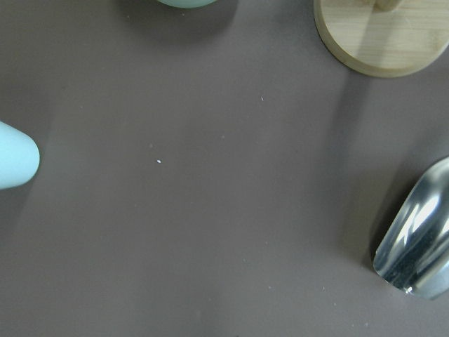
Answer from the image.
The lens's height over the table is 33.8 cm.
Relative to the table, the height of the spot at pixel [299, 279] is 0.0 cm.
